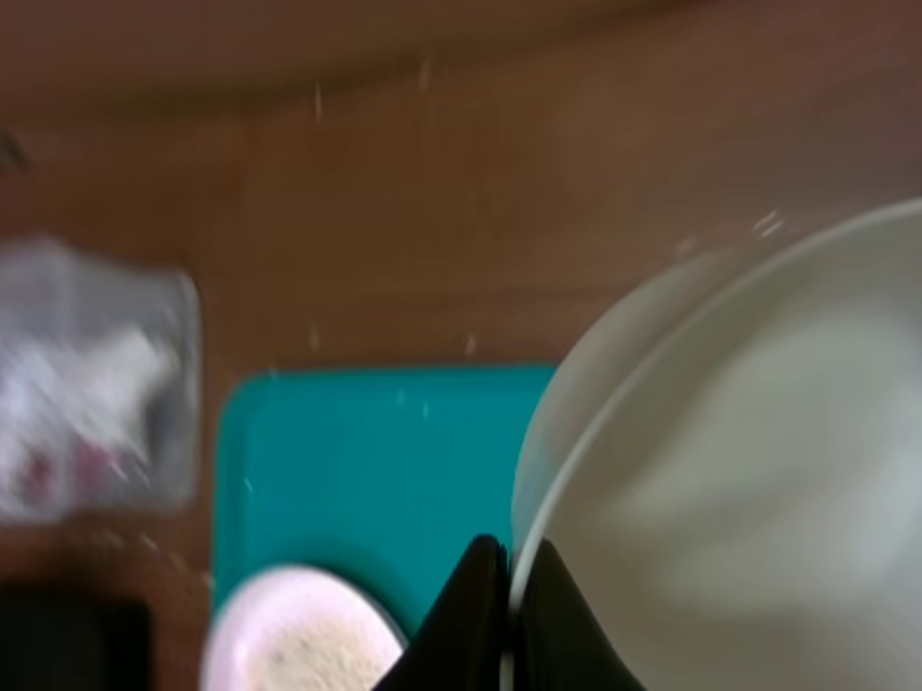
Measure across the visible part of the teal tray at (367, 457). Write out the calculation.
Actual size: about 14.9 cm
Edge pixels: (379, 600), (385, 370)
Size in the image = sqrt((385 - 379)^2 + (600 - 370)^2) = 230 px
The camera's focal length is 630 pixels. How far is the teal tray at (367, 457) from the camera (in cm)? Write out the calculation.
Distance from the camera = focal length * actual size / size in the image = 630 * 14.9 / 230 = 40.8 cm
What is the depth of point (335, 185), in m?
0.45
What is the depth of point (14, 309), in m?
0.49
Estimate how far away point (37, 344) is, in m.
0.51
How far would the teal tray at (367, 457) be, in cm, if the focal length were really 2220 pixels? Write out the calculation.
Distance from the camera = focal length * actual size / size in the image = 2220 * 14.9 / 230 = 143.8 cm
